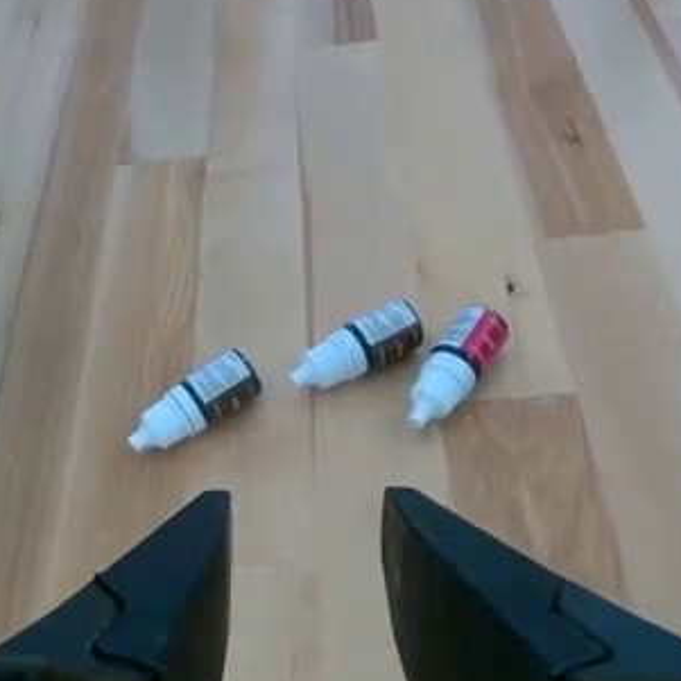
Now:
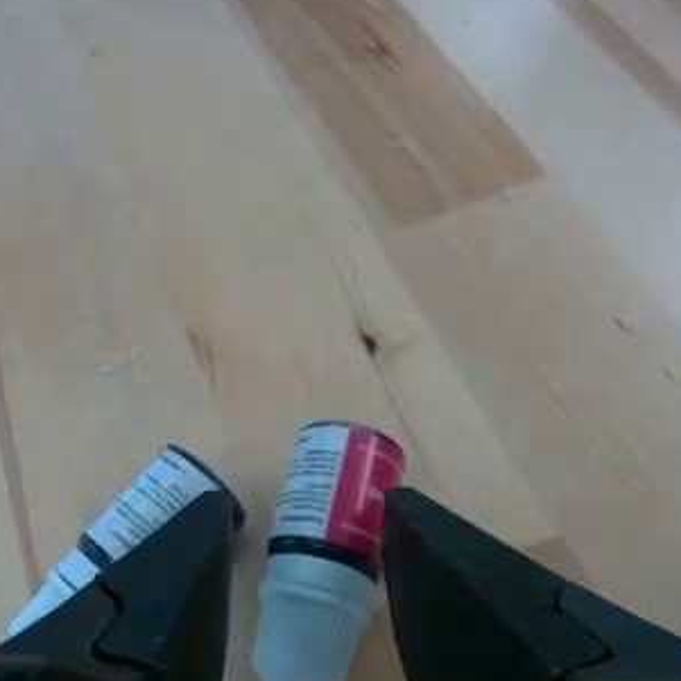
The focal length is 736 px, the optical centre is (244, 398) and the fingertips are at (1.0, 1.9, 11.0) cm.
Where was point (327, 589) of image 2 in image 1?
[457, 369]
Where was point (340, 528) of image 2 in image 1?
[468, 346]
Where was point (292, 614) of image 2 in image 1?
[437, 373]
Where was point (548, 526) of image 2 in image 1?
[572, 385]
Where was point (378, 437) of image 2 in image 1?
[498, 318]
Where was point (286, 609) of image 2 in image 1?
[435, 371]
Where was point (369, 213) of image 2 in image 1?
[533, 227]
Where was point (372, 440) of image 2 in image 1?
[495, 317]
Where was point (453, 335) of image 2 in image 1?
[556, 295]
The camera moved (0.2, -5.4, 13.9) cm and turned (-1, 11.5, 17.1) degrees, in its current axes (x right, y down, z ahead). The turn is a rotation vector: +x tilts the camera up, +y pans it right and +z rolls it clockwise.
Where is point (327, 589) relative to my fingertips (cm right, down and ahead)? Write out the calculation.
In image 1: (457, 369)
Lens distortion: small
Without the rotation = (457, 369) rotated by (1, -11.5, -17.1) degrees = (287, 320)
Shift in y = 320 − 589 = -269 px
Pixels from centre = 320 − 398 = -78 px
Depth = (focal length × move down − pixels from centre × move ahead) / shift = (736 × (-5.4) − (-78) × 13.9) / (-269) = (-3974.4 − (-1084.2)) / (-269) = -2890.2 / (-269) = 10.7 cm
Right of the camera = (x − centre x) × depth / focal length = (327 − 244) × 10.7 / 736 = 1.2 cm
Down from the camera = (y − centre y) × depth / focal length = (589 − 398) × 10.7 / 736 = 2.8 cm
Offset = (right, down, depth) − fingertips = (1.2, 2.8, 10.7) − (1.0, 1.9, 11.0) = (0.2, 0.9, -0.3) cm
Between the fingers? yes
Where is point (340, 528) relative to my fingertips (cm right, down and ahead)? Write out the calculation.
In image 1: (468, 346)
Lens distortion: small
Without the rotation = (468, 346) rotated by (1, -11.5, -17.1) degrees = (290, 295)
Shift in y = 295 − 528 = -233 px
Pixels from centre = 295 − 398 = -103 px
Depth = (focal length × move down − pixels from centre × move ahead) / shift = (736 × (-5.4) − (-103) × 13.9) / (-233) = (-3974.4 − (-1431.7)) / (-233) = -2542.7 / (-233) = 10.9 cm
Right of the camera = (x − centre x) × depth / focal length = (340 − 244) × 10.9 / 736 = 1.4 cm
Down from the camera = (y − centre y) × depth / focal length = (528 − 398) × 10.9 / 736 = 1.9 cm
Offset = (right, down, depth) − fingertips = (1.4, 1.9, 10.9) − (1.0, 1.9, 11.0) = (0.4, 0.0, -0.1) cm
Between the fingers? yes
